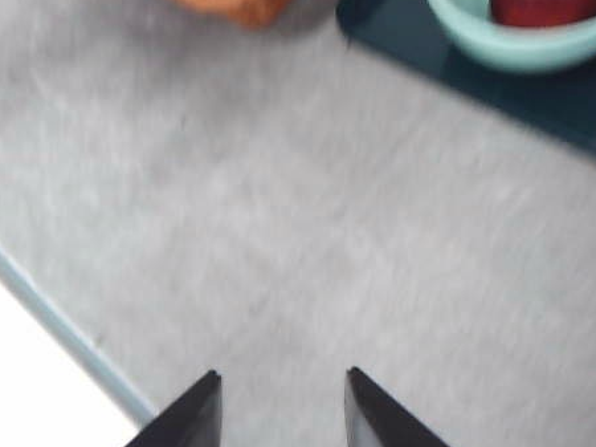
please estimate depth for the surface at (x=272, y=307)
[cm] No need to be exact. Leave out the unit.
34
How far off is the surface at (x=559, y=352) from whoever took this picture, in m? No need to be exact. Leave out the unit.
0.28
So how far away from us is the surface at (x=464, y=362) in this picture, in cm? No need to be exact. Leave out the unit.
29
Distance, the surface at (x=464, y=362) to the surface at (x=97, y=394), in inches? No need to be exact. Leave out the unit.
8
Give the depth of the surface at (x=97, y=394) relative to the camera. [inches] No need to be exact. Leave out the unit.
14
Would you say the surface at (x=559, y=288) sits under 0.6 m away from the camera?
Yes
